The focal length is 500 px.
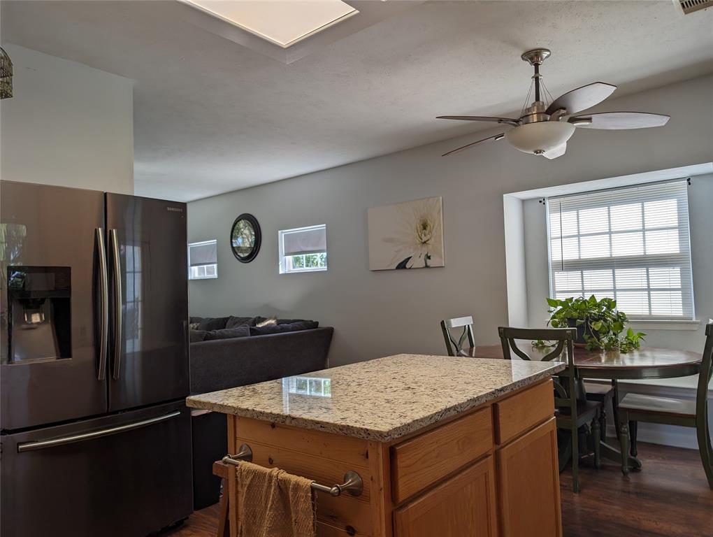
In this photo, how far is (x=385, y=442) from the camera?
44.1 inches

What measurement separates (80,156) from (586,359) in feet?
10.7

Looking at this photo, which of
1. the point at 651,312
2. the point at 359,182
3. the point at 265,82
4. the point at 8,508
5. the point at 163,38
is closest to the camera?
the point at 8,508

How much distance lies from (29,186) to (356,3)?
168 centimetres

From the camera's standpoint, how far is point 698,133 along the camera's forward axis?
3498 millimetres

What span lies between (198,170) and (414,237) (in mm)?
2534

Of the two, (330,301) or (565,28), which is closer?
(565,28)

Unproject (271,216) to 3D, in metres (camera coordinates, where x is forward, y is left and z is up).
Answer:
(6.40, 1.08, 0.66)

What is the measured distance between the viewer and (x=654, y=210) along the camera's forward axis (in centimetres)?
401

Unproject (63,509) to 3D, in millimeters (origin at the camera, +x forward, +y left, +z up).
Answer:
(2240, 1304, -1071)

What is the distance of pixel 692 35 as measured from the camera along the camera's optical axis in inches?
113

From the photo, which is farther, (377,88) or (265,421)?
(377,88)

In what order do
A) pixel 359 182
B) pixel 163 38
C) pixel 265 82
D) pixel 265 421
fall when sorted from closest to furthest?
pixel 265 421 < pixel 163 38 < pixel 265 82 < pixel 359 182

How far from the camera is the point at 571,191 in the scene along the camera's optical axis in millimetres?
4348

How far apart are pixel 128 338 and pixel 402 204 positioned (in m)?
3.19

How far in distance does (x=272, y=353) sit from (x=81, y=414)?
2.28m

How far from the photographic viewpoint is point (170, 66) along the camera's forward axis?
302 centimetres

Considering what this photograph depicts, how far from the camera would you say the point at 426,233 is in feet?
16.1

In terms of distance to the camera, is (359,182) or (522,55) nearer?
(522,55)

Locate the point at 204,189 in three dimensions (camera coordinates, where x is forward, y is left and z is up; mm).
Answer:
(6699, 2022, 1046)

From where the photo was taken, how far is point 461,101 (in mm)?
3811

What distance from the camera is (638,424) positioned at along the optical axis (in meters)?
3.90

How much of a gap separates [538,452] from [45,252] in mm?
2210
